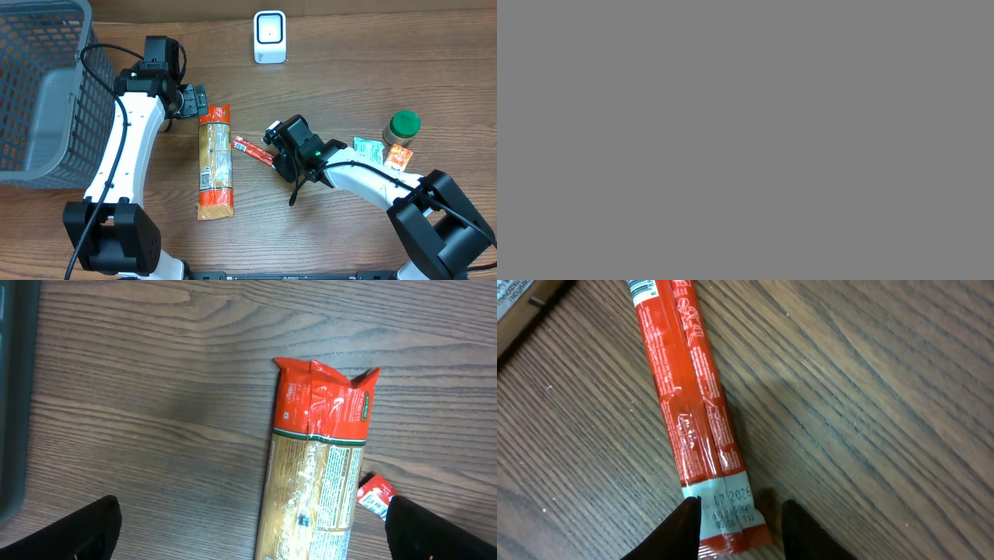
Tell me how to nudge the arm so it's aiming right at the stick located at x=695, y=412.
Options: 21 millimetres right, 28 millimetres down | 21 millimetres left, 28 millimetres up | 21 millimetres right, 28 millimetres up | 21 millimetres left, 28 millimetres down
Answer:
21 millimetres left, 28 millimetres up
Tell me the distance from the camera to the stick located at x=695, y=412.
Options: 192 millimetres | 110 millimetres
Answer:
110 millimetres
